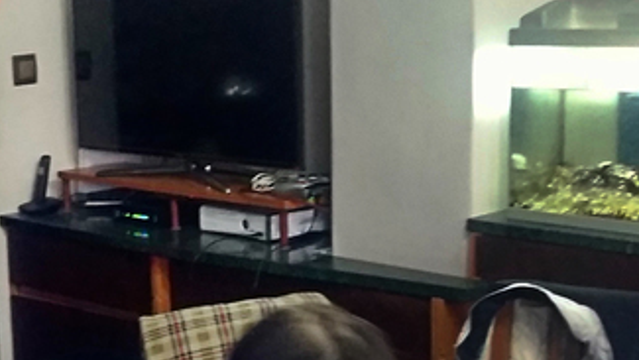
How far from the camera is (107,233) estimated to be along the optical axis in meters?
3.04

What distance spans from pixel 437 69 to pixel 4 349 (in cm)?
160

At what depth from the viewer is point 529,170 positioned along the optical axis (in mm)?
2633

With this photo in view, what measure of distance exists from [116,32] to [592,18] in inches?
52.7

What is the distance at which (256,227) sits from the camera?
2.95 meters

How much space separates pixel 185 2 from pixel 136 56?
0.25 metres

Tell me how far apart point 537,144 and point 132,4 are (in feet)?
4.00

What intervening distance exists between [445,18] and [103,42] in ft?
3.76

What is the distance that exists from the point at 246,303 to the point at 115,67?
3.97 feet

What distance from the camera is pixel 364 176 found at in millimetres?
2761

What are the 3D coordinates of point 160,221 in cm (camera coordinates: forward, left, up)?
(314, 43, -11)

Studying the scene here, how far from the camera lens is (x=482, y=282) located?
2.53 metres

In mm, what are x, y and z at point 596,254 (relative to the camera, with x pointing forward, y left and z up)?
(2418, -559, -152)

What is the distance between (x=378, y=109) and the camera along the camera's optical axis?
2697 millimetres

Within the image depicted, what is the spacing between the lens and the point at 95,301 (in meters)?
3.16

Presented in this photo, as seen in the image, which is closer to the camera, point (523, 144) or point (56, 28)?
point (523, 144)

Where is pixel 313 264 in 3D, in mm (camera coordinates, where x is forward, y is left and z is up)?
(2727, 14, -196)

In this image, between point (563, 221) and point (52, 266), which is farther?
point (52, 266)

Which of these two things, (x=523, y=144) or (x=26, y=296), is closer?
(x=523, y=144)

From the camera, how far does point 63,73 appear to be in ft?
11.3

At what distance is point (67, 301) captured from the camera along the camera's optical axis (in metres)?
3.23
